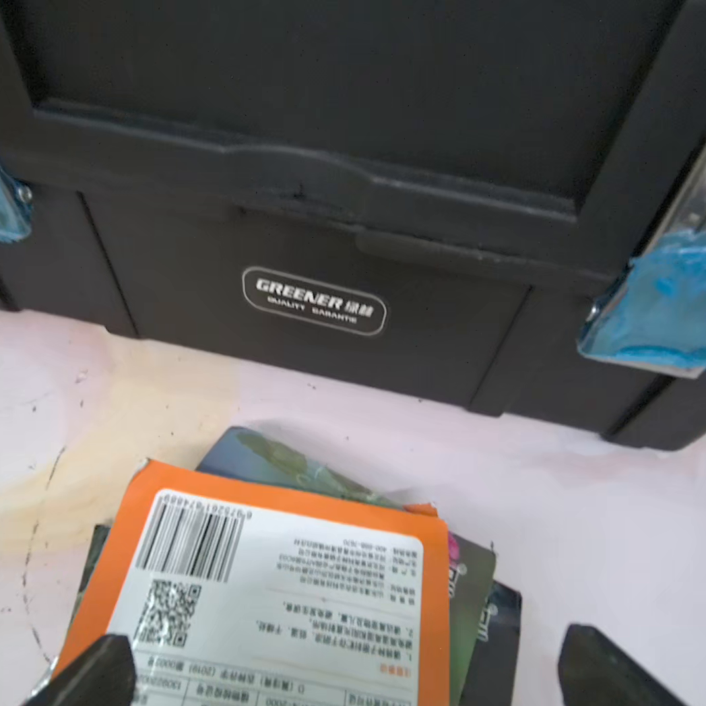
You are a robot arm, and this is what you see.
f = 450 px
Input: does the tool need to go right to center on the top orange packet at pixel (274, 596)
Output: no
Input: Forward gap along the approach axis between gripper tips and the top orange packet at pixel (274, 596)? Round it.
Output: 4 cm
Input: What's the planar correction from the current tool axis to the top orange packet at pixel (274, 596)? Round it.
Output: left: 2 cm; down: 3 cm
